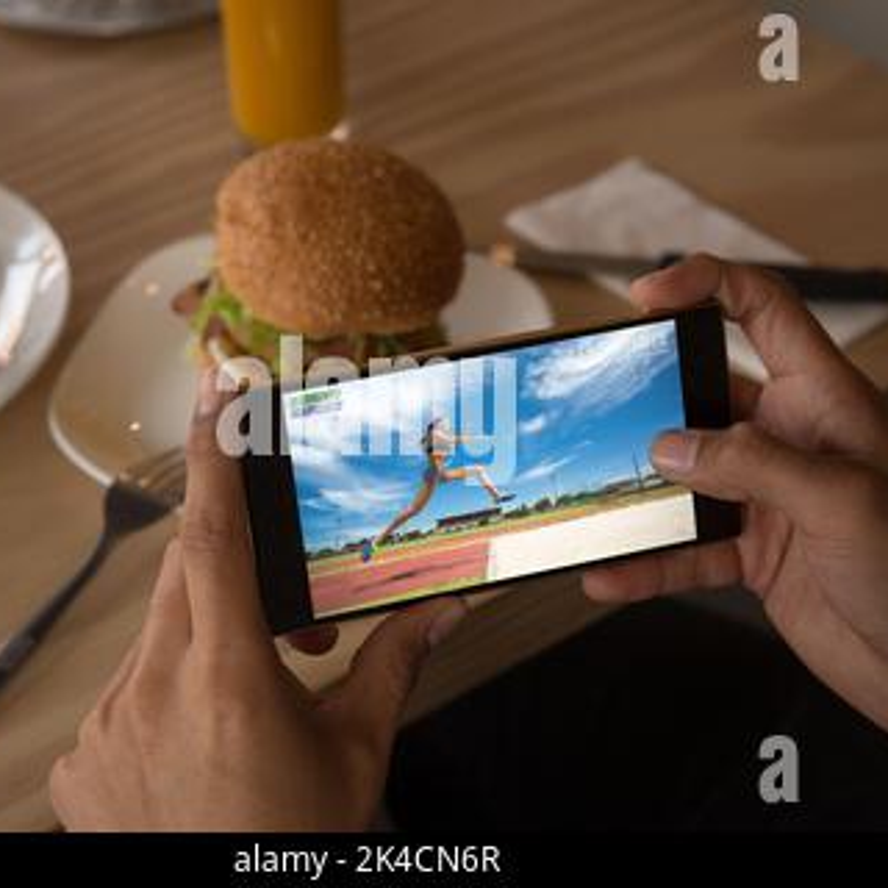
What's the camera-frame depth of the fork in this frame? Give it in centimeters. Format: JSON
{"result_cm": 99.1}
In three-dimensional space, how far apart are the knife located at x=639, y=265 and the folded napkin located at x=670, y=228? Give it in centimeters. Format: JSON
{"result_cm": 4.2}
